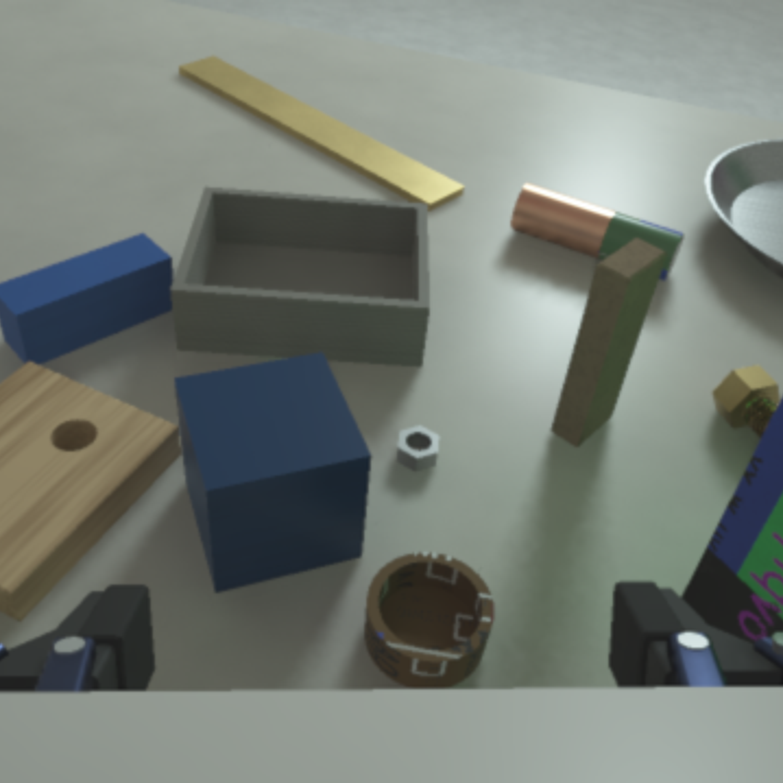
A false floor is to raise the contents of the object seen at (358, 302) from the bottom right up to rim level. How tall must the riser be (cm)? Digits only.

2.3

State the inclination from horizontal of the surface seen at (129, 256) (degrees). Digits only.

0

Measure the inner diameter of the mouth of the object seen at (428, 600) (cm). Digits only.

2.7

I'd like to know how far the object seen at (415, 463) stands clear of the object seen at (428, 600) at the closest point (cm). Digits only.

4.3

